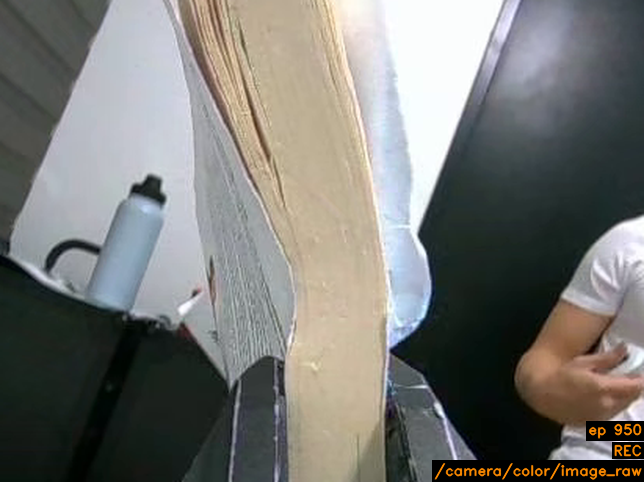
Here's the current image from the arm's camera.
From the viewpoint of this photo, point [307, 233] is 9.1 centimetres away.
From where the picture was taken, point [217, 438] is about 7.5 centimetres away.
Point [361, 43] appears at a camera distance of 9.9 centimetres.
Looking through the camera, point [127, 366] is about 88.3 centimetres away.
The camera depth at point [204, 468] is 7.2 centimetres.
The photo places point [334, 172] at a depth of 9.3 centimetres.
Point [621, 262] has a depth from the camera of 105.1 centimetres.
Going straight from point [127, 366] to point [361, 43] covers 86.0 centimetres.
